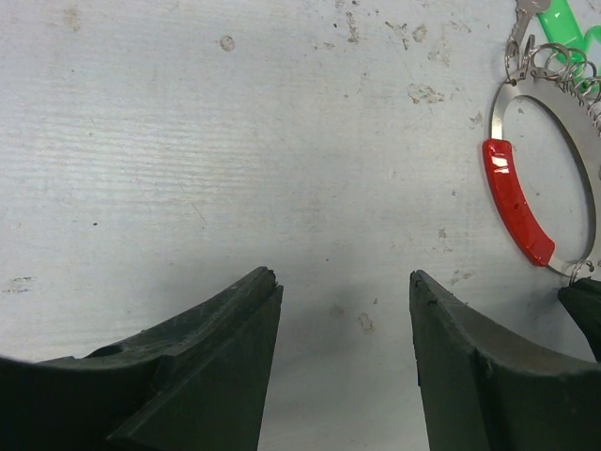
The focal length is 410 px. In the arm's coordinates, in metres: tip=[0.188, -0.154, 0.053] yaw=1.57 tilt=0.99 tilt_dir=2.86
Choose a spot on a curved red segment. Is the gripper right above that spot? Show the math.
Curved red segment: at (531, 237)
Spot straight below the gripper: (307, 270)
Gap right in the picture ≈ 0.132 m
Gap up in the picture ≈ 0.018 m
Picture right, in the arm's axes = (cos(yaw), sin(yaw)) = (cos(1.57), sin(1.57)) = (0.001, 1.000)
Picture up, in the arm's axes = (-sin(yaw), cos(yaw)) = (-1.000, 0.001)
Move = gap right * picture right + gap up * picture up = 0.132 * (0.001, 1.000) + 0.018 * (-1.000, 0.001) = (-0.018, 0.132) m
Target = tip + move = (0.188, -0.154) + (-0.018, 0.132) = (0.170, -0.022) m
Length of the move = sqrt((-0.018)^2 + 0.132^2) = 0.133 m
Lined up (within 0.02 m)? 0.133 >= 0.02, so no
